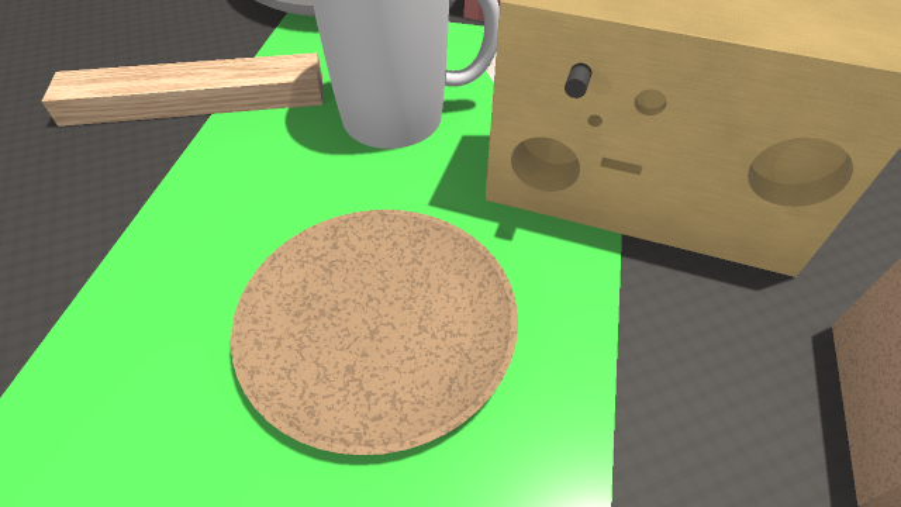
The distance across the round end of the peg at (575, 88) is 0.010m.
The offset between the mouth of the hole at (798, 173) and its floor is 0.016m.
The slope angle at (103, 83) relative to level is 0 degrees.
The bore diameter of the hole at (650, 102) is 0.014m.
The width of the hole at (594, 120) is 0.007m.
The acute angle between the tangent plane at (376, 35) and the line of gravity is 1 degree.
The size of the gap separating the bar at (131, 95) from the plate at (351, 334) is 0.112m.
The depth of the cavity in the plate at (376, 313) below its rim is 0.007m.
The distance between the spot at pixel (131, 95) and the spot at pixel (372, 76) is 0.165m.
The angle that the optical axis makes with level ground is 52 degrees.
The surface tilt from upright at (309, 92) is 0 degrees.
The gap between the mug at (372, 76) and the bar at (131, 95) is 0.014m.
